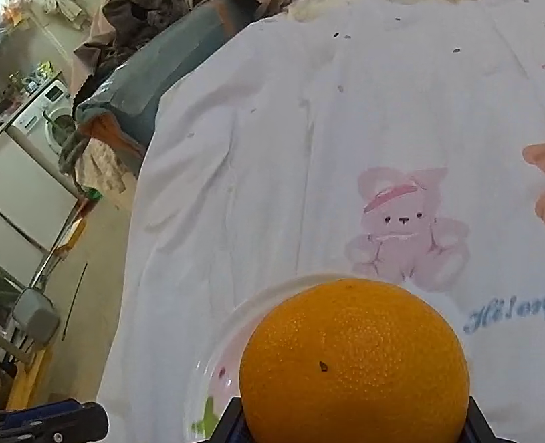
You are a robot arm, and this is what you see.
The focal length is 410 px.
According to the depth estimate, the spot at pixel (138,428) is 31 centimeters from the camera.
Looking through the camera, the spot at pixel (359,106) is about 50 centimeters away.
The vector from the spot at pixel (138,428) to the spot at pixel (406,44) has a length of 60 centimeters.
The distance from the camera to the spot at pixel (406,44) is 56 centimeters.
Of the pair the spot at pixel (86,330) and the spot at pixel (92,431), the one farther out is the spot at pixel (86,330).
